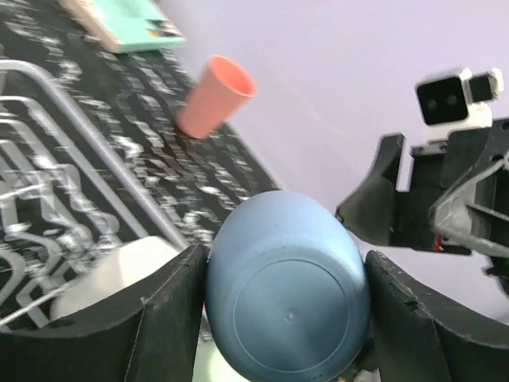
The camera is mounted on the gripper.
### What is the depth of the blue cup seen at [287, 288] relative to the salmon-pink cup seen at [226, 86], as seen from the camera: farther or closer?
closer

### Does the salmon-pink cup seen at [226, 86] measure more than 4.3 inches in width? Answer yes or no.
no

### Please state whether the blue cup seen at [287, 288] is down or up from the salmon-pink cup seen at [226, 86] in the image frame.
down

